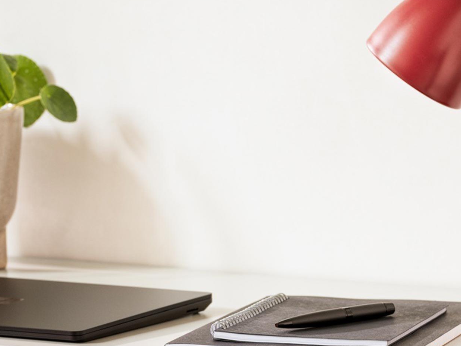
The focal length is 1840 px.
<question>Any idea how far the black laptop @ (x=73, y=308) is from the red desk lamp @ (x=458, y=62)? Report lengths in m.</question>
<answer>Somewhere around 0.55 m.</answer>
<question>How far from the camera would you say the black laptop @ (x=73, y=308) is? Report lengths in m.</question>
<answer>Roughly 2.24 m.</answer>
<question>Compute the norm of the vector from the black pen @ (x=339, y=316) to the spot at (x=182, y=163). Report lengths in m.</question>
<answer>0.66 m or so.</answer>
